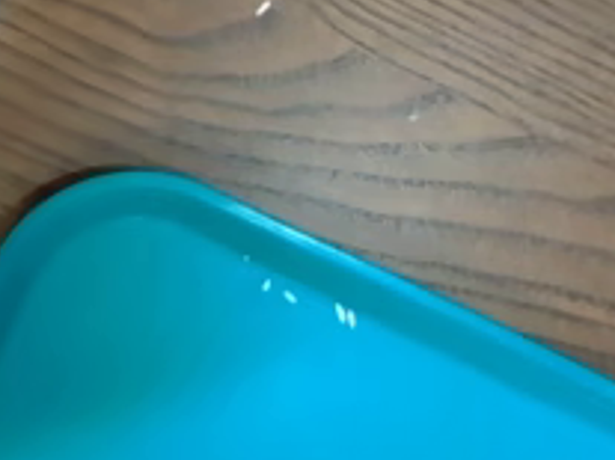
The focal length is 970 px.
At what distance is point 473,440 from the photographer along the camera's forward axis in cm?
32.7

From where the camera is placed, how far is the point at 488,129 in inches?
12.72

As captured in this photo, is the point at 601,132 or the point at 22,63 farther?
the point at 601,132

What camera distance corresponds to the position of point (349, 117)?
1.027 feet

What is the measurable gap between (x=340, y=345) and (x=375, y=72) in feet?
0.288

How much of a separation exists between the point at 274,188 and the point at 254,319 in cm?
4.2

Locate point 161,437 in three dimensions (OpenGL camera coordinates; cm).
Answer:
(-4.7, -6.6, -30.6)

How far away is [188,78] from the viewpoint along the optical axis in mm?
301

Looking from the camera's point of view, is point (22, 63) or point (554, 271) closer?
point (22, 63)

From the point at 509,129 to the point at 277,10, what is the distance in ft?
0.277

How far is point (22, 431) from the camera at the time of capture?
11.67 inches

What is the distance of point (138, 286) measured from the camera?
30.0cm

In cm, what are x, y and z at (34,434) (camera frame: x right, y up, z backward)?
(-8.6, -6.5, -29.7)

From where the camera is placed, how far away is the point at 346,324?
0.315m

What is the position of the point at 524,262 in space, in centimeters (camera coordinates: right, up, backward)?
(6.8, -1.0, -32.9)

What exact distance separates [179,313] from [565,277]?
0.416 ft

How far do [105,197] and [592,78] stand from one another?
162 millimetres

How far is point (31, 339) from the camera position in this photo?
294 mm

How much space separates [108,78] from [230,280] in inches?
2.92

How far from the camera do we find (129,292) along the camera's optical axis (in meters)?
0.299

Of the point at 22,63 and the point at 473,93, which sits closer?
the point at 22,63
